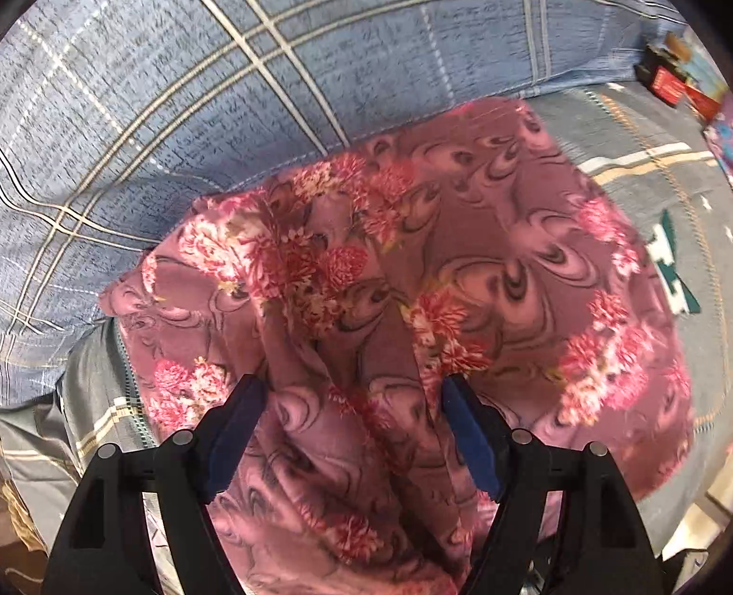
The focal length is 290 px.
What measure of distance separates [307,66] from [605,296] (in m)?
0.183

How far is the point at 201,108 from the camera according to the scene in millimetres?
113

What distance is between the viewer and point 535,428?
9.3cm

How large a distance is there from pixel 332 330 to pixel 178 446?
0.084 meters

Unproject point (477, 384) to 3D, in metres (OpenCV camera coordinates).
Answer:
(0.045, 0.035, 0.109)

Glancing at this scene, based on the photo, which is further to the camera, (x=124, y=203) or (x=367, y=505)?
(x=124, y=203)

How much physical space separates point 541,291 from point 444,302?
0.143 feet

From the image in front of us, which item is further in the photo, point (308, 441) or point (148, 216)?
point (148, 216)

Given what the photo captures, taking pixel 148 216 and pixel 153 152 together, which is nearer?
pixel 153 152

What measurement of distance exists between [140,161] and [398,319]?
0.568 ft

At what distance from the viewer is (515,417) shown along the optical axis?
0.321ft

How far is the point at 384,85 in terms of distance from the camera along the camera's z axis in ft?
0.465

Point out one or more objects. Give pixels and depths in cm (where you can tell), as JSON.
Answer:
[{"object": "small pink floral garment", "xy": [485, 275], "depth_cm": 11.6}, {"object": "purple cloth", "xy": [731, 142]}, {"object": "grey patterned bedsheet", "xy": [660, 147]}, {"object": "blue plaid pillow", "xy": [225, 109], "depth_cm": 12.1}]

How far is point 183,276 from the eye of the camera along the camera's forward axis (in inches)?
5.42

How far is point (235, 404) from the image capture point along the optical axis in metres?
0.084

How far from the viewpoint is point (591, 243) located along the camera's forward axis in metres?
0.103

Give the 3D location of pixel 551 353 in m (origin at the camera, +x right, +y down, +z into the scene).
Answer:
(0.076, 0.023, 0.101)

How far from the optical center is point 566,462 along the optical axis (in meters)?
0.061
